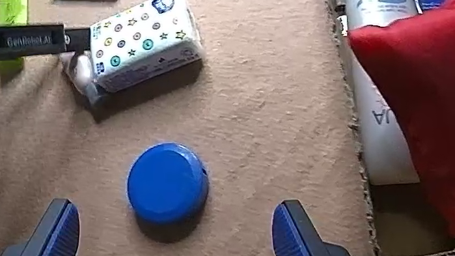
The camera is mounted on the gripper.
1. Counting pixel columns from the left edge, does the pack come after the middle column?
No.
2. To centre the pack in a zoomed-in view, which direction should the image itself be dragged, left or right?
Right.
